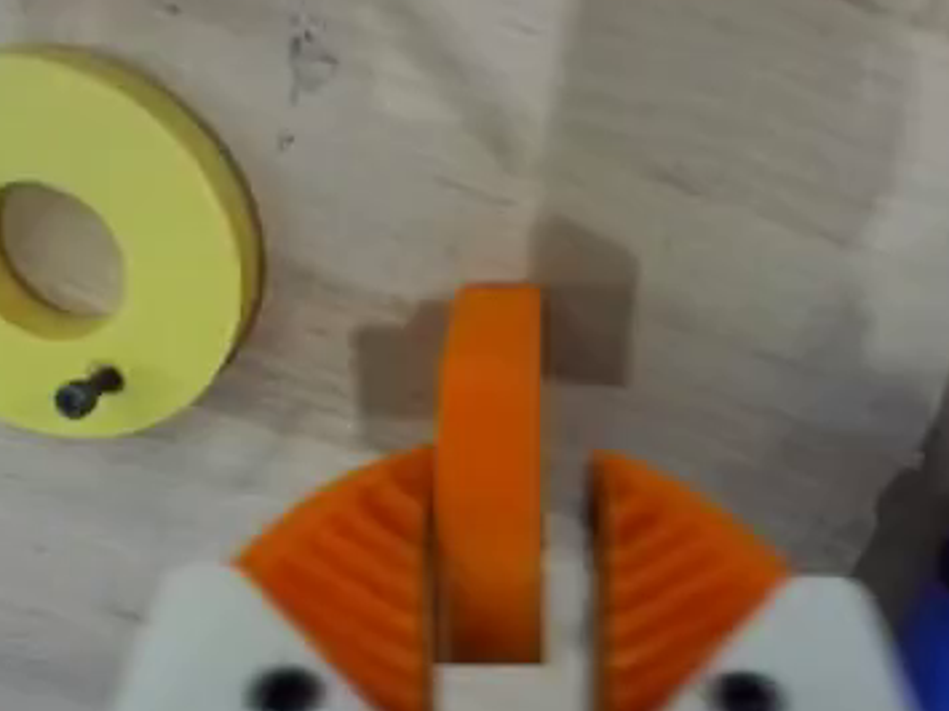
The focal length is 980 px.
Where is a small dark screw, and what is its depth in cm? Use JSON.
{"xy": [92, 388], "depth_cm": 22.3}
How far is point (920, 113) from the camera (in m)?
0.212
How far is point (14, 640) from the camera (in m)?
0.292
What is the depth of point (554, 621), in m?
0.279
